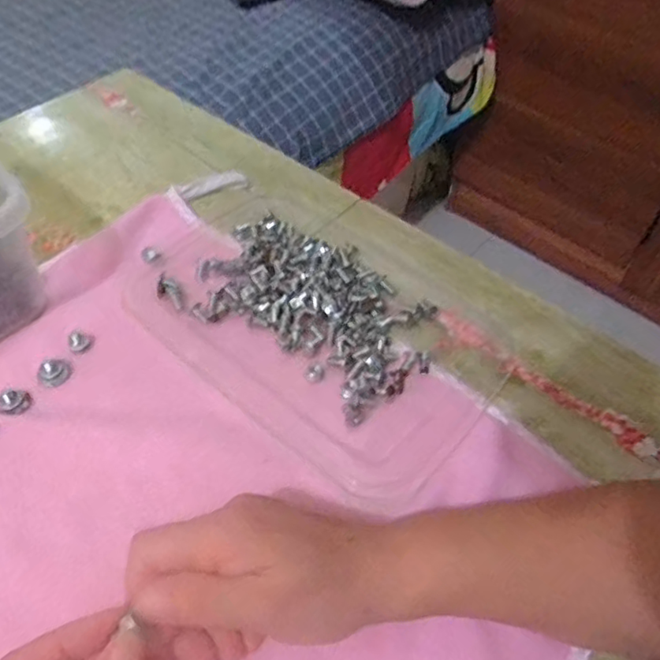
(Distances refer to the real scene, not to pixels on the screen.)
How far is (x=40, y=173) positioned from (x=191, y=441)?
11.50 inches

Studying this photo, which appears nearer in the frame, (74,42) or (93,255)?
(93,255)

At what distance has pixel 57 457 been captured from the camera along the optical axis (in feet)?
1.02

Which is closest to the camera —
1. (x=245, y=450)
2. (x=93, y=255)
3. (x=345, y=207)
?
(x=245, y=450)

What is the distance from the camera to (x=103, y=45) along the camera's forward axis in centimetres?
79.1

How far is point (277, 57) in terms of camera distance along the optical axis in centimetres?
78.1

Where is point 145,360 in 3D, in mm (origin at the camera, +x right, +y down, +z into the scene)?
(-111, 19, 349)

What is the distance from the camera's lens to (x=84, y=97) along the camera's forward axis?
0.54 m

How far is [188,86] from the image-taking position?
727mm

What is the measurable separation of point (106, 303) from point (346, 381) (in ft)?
0.54

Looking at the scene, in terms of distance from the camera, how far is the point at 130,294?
38.1cm

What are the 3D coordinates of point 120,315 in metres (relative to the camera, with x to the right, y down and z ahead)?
(-0.134, -0.009, 0.371)

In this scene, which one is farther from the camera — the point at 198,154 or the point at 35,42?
the point at 35,42

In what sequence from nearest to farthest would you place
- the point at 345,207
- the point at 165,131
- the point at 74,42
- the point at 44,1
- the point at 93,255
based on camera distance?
the point at 93,255
the point at 345,207
the point at 165,131
the point at 74,42
the point at 44,1

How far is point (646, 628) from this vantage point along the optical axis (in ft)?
0.81

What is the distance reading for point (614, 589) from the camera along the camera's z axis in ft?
0.82

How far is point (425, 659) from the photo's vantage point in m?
0.26

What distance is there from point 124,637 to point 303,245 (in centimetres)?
26.4

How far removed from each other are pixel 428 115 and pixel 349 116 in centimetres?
25.9

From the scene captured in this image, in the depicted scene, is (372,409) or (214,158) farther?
(214,158)

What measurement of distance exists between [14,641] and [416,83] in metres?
0.91

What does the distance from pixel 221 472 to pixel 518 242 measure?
1623 mm

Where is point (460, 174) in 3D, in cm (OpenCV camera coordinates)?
(37.2, -44.1, 166.2)
